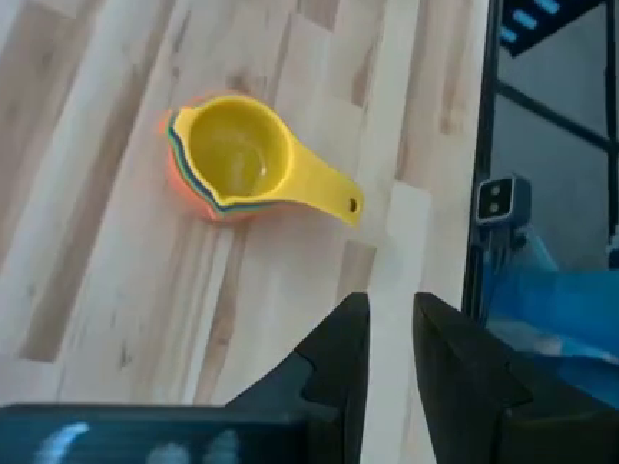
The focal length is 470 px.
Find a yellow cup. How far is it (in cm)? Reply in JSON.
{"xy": [244, 168], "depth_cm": 35.1}
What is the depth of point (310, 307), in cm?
37.5
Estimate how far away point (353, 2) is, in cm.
45.3
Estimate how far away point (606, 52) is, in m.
2.29
